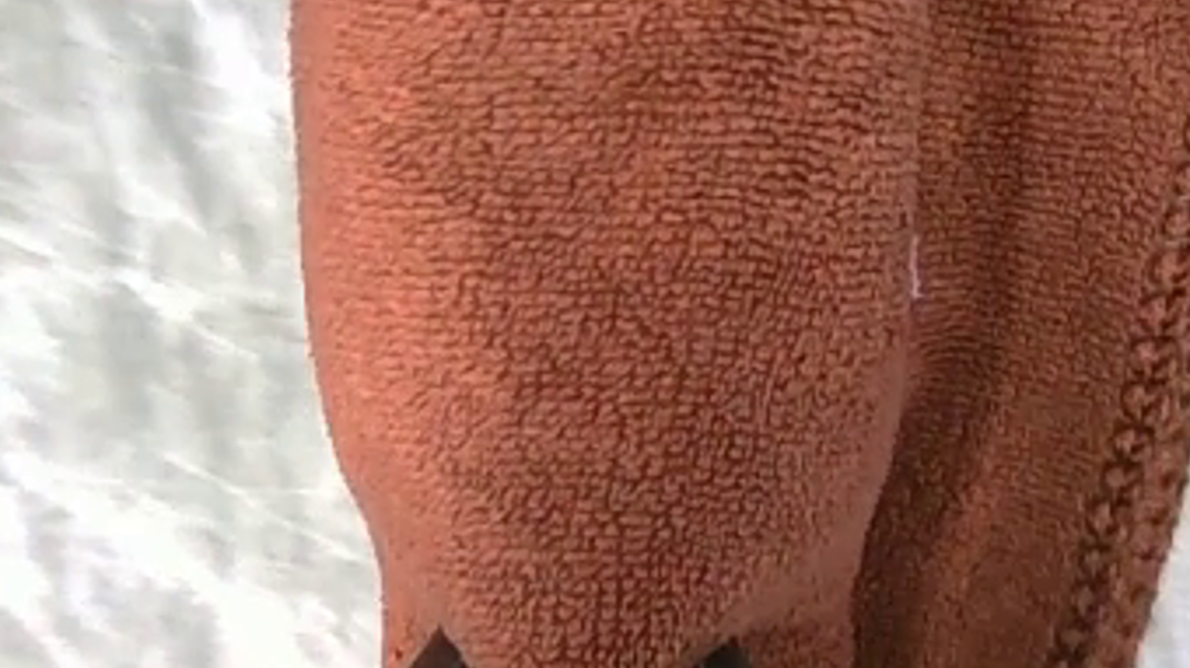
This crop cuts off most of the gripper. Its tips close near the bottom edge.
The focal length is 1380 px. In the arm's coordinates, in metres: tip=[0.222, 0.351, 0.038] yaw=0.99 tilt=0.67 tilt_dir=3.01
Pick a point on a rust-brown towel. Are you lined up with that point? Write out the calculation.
Rust-brown towel: at (789, 8)
Spot straight below the gripper: (672, 560)
Error right in the picture: about 0.023 m
Error up in the picture: about 0.064 m
Picture right, in the arm's axes = (cos(yaw), sin(yaw)) = (cos(0.99), sin(0.99)) = (0.549, 0.836)
Picture up, in the arm's axes = (-sin(yaw), cos(yaw)) = (-0.836, 0.549)
Move = error right * picture right + error up * picture up = 0.023 * (0.549, 0.836) + 0.064 * (-0.836, 0.549) = (-0.041, 0.054) m
Target = tip + move = (0.222, 0.351) + (-0.041, 0.054) = (0.181, 0.405) m
Distance to move = sqrt((-0.041)^2 + 0.054^2) = 0.068 m
Lined up (within 0.02 m)? 0.068 >= 0.02, so no
